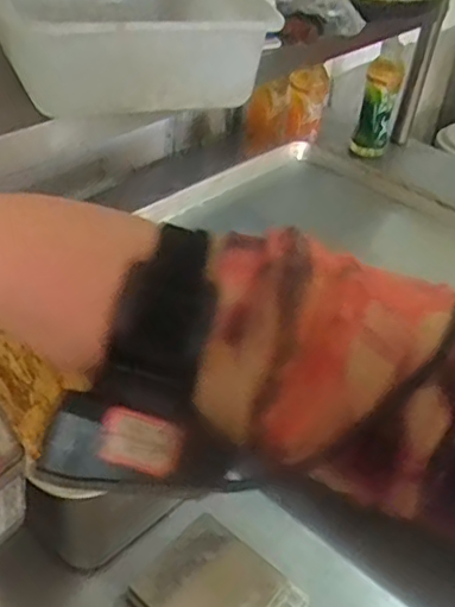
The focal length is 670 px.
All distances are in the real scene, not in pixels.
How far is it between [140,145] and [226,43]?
61.8 cm

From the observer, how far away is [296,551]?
2.015ft

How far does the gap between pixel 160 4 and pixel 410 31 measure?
499 mm

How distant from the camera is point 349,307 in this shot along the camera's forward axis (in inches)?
9.99

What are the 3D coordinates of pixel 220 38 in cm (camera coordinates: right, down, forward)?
(-0.6, -23.9, 59.2)

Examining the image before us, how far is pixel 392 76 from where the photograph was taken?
1.214 metres

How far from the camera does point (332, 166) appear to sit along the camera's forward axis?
40.25 inches

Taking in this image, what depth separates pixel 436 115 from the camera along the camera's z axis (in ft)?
6.537

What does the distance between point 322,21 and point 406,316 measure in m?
0.741

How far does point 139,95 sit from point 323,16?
387 millimetres

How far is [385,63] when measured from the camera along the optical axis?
119.0cm

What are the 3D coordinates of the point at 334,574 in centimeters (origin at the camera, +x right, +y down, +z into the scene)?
(9.5, 24.0, 60.1)

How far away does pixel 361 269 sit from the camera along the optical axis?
264 mm

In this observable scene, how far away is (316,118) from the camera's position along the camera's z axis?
1.153m

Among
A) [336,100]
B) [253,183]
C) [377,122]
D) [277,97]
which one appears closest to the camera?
[253,183]

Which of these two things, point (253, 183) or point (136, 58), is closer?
point (136, 58)

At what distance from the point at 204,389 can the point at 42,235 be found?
0.081 metres

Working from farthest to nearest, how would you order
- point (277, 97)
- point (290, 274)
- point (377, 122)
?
point (377, 122)
point (277, 97)
point (290, 274)

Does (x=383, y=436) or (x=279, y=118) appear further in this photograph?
(x=279, y=118)

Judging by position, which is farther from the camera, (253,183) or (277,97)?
(277,97)

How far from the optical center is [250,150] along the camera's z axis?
1250 millimetres

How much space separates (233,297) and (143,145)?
1.008 metres

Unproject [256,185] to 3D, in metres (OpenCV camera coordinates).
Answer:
(0.042, -0.174, 0.976)
